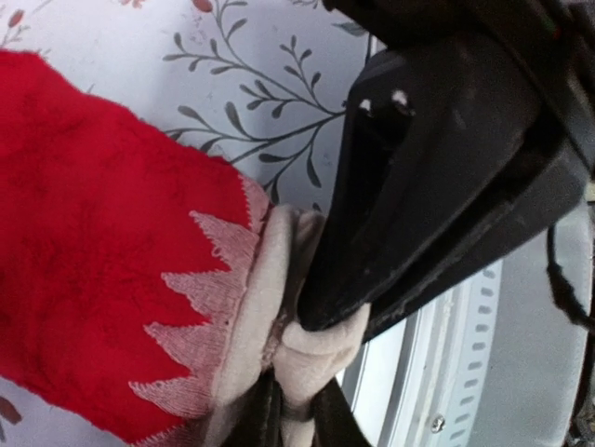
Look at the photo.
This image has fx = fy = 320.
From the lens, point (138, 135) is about 0.075 m away.
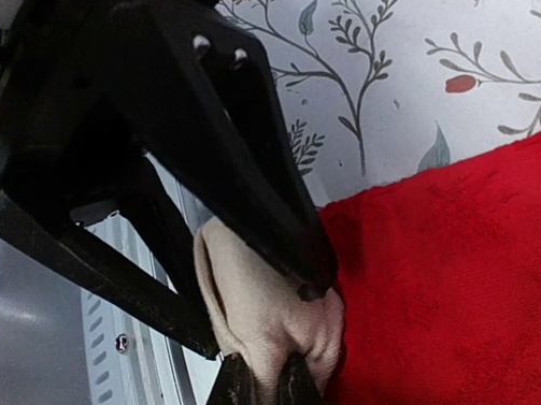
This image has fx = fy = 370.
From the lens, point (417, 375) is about 0.077 m away.
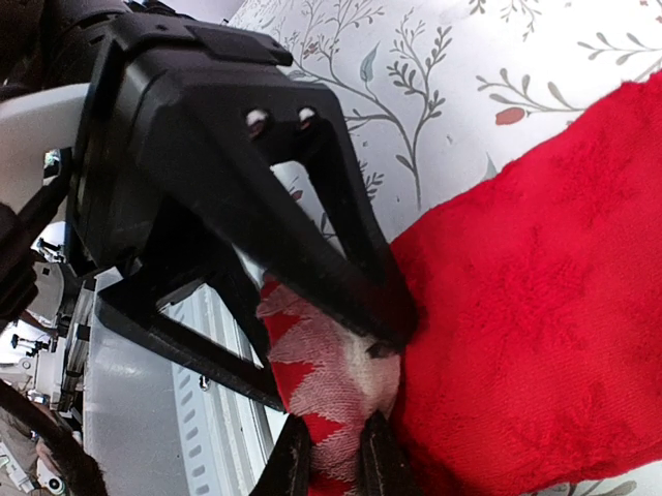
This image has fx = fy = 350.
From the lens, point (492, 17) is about 0.115 m away.
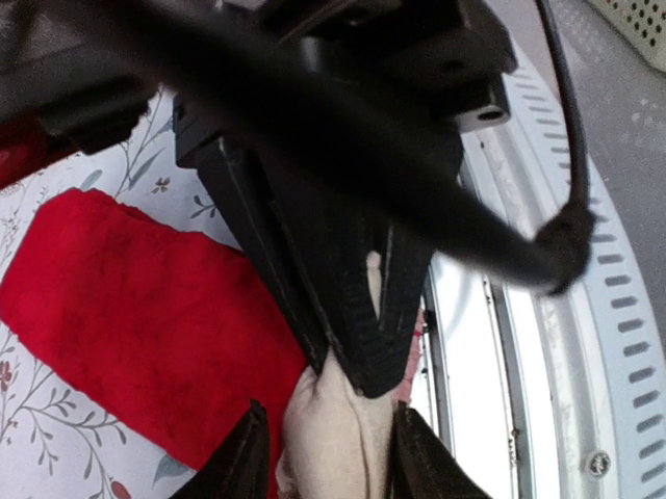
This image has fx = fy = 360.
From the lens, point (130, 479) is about 0.100 m away.
